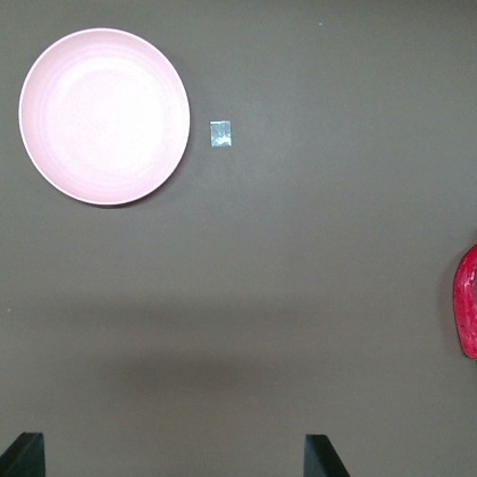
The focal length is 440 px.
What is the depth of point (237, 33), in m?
0.523
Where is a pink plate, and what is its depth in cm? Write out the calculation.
Position in the image: (105, 108)
Edge pixels: (104, 28), (104, 204)
Apparent size = 204 - 28 = 176 px
Physical size ≈ 20.0 cm
Depth = focal length × physical size / apparent size = 440 × 20.0 / 176 = 50.0 cm
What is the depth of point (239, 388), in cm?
58.5
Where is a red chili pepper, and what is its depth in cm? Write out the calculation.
Position in the image: (476, 341)
Edge pixels: (471, 248), (472, 358)
Apparent size = √((472 - 471)² + (358 - 248)²) = 110 px
Physical size ≈ 14.4 cm
Depth = focal length × physical size / apparent size = 440 × 14.4 / 110 = 57.6 cm
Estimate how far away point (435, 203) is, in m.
0.555
